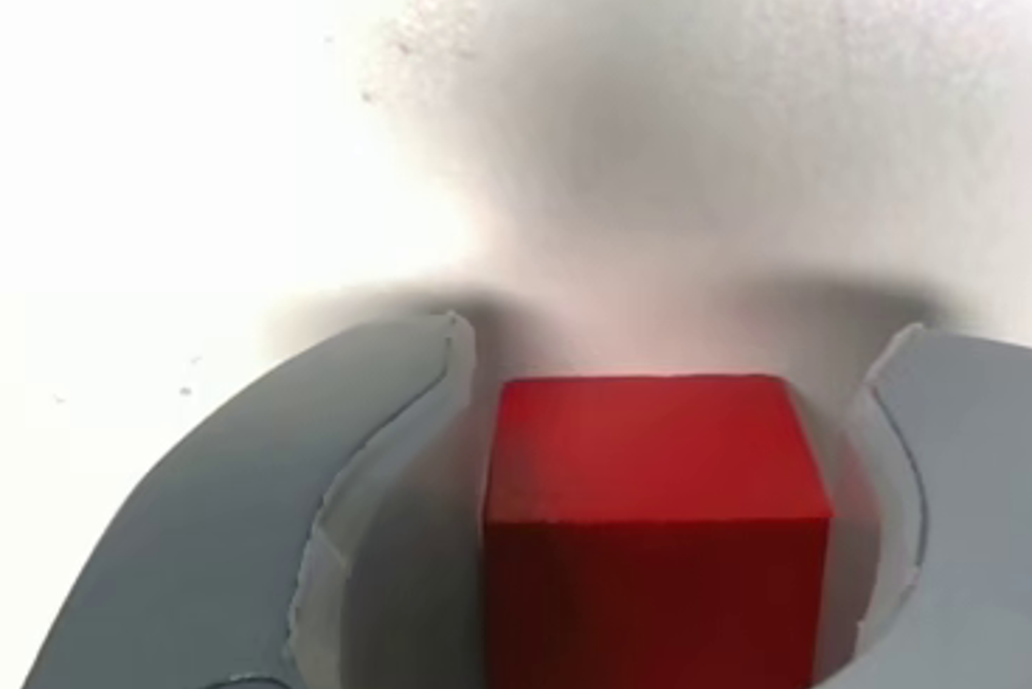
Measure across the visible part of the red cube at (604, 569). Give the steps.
True size ≈ 3.7 cm
Endpoints: (485, 569), (822, 569)
Apparent size = 822 - 485 = 337 px
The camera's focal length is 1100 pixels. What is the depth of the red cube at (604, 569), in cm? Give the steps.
Distance = focal length × true size / apparent size = 1100 × 3.7 / 337 = 12.1 cm
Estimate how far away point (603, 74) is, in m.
0.138
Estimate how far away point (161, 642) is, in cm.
8.0
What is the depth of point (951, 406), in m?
0.089
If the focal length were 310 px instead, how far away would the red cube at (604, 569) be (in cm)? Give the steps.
Distance = focal length × true size / apparent size = 310 × 3.7 / 337 = 3.4 cm
